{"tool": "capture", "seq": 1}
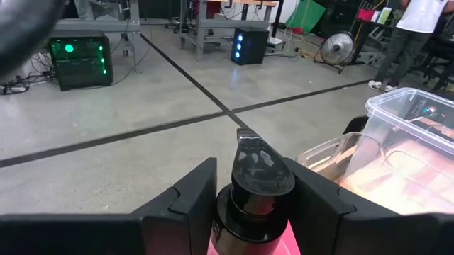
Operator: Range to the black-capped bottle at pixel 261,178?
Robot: Approx. 8 cm
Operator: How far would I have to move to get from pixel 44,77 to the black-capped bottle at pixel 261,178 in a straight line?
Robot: Approx. 286 cm
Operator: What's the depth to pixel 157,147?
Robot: Approx. 166 cm
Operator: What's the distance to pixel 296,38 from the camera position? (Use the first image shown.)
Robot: Approx. 496 cm
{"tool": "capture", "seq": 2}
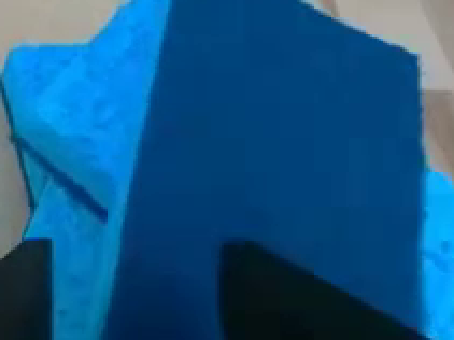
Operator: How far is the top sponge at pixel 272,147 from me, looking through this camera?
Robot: Approx. 14 cm
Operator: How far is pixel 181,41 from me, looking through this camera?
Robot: Approx. 14 cm
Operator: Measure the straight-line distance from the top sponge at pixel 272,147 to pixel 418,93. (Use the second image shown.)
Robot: Approx. 4 cm
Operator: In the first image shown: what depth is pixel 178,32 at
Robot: Approx. 425 cm
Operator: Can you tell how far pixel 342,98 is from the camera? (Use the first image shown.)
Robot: Approx. 286 cm
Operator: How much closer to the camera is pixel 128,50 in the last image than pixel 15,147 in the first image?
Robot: 133 cm
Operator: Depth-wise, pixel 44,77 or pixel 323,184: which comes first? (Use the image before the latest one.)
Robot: Pixel 323,184
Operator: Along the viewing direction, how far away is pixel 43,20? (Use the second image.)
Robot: Approx. 21 cm
